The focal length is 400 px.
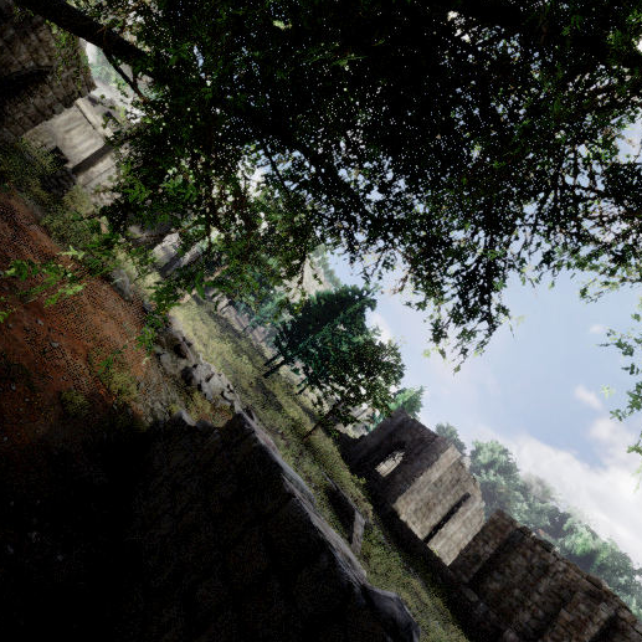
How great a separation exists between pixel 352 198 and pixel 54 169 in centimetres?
2039

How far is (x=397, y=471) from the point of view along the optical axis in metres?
28.6

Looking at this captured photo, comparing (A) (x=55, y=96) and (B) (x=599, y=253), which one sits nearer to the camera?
(B) (x=599, y=253)

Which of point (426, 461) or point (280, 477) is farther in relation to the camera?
point (426, 461)

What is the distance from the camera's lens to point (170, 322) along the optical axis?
13851 millimetres

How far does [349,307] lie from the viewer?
31697 millimetres

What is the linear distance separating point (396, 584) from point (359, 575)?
14.7m

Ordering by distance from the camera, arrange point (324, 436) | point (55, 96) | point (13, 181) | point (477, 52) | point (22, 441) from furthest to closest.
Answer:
point (324, 436)
point (55, 96)
point (13, 181)
point (22, 441)
point (477, 52)

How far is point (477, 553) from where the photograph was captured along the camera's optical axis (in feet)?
73.0

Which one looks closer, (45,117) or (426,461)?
(45,117)

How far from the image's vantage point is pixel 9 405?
5103mm

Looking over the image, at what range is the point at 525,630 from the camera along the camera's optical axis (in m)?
18.9

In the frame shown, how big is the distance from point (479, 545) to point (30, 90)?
28.9 metres

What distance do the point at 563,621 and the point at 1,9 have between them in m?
29.2

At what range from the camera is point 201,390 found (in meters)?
12.6

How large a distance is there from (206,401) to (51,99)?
12449 mm

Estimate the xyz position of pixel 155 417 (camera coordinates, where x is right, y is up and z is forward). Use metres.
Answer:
(-3.84, -2.25, 8.97)

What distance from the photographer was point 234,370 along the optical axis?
66.6ft

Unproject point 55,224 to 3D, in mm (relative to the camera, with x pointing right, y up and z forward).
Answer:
(-7642, 2765, 10821)

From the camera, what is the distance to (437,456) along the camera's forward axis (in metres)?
27.6

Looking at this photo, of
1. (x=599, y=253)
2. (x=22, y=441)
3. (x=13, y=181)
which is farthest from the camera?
(x=13, y=181)

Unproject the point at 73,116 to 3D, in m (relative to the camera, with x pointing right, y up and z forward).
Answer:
(-15.61, 12.89, 23.75)

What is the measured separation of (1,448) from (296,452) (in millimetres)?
13561
